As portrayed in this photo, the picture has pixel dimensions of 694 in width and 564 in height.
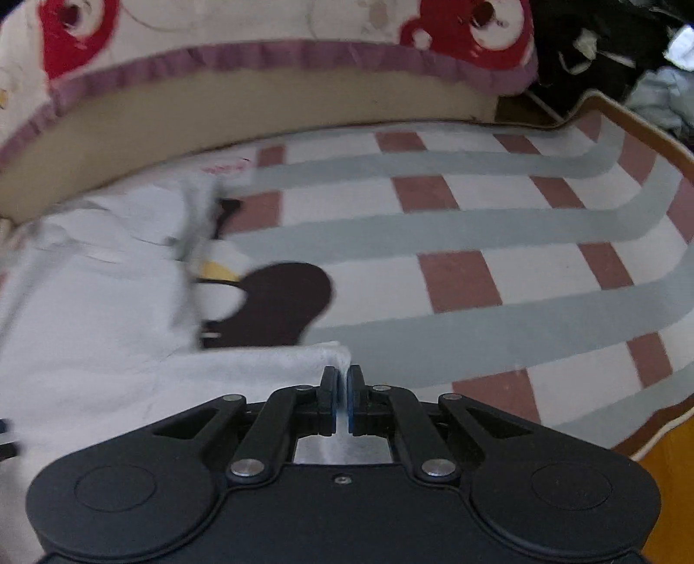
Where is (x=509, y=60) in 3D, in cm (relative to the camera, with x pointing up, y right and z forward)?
(34.6, 24.5, 32.4)

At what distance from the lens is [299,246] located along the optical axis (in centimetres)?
31.0

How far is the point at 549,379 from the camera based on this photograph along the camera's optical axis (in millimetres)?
212

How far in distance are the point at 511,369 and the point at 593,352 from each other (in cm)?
9.0

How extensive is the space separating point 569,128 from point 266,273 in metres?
0.554

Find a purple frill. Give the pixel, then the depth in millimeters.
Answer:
[260, 57], 344 millimeters

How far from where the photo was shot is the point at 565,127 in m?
0.408

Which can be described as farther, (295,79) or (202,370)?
(295,79)

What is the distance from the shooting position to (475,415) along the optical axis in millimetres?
79

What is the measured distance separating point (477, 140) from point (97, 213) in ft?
1.892

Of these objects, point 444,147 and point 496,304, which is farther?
point 444,147

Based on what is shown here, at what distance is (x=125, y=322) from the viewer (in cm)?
26.8

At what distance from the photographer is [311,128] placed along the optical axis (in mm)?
453

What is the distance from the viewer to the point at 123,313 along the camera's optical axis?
27.5 centimetres

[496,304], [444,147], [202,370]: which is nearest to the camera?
[202,370]

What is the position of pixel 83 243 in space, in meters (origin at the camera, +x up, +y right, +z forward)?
(0.080, -0.368, 0.348)

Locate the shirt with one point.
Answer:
[299,360]

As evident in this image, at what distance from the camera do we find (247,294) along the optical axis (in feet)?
0.925

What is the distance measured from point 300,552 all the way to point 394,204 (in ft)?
1.099
